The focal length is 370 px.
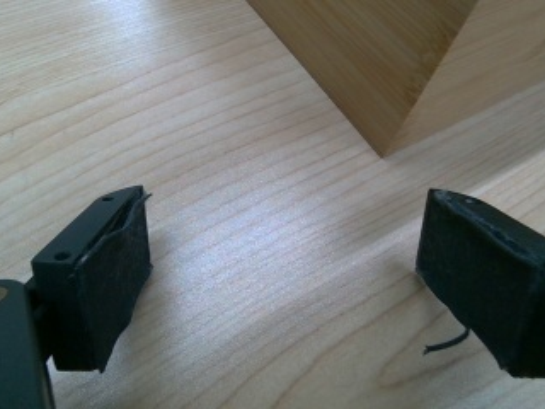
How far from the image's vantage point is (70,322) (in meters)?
0.060

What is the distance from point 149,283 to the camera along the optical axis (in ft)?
0.325

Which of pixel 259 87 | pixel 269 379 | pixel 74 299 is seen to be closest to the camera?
pixel 74 299

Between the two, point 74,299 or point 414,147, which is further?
point 414,147

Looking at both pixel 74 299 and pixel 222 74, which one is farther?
pixel 222 74

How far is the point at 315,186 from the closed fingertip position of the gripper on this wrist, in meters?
0.018

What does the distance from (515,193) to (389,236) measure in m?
0.046

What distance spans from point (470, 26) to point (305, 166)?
0.056 metres

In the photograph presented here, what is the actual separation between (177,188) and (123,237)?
1.67 inches

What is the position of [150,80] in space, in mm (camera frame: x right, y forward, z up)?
(-44, 131, 45)

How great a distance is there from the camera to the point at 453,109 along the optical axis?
4.80 inches

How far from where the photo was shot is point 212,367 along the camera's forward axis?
0.091 metres

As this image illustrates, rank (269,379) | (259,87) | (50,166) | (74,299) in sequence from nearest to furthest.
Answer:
(74,299) < (269,379) < (50,166) < (259,87)

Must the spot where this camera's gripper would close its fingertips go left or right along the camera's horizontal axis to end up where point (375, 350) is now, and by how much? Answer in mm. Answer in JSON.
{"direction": "right", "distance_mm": 25}

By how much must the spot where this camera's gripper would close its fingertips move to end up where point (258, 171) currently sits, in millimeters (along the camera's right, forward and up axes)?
(-6, 4, 18)

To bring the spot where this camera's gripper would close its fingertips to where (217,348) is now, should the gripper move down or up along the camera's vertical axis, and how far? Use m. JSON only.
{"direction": "down", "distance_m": 0.029}

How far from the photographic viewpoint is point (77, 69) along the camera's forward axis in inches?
5.16

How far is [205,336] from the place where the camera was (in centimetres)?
9.4

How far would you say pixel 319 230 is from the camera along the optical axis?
11.0 centimetres

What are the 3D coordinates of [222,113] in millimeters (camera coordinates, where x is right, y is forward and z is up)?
(-18, 127, 31)

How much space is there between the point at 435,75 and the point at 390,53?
1.5 cm

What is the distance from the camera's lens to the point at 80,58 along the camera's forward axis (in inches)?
5.26

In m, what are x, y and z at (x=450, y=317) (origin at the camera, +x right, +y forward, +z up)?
(0.048, 0.102, -0.031)

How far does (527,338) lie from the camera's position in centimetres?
6.4

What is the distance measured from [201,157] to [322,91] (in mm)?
51

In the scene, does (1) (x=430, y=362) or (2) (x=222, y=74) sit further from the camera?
(2) (x=222, y=74)

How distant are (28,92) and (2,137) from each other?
0.78 inches
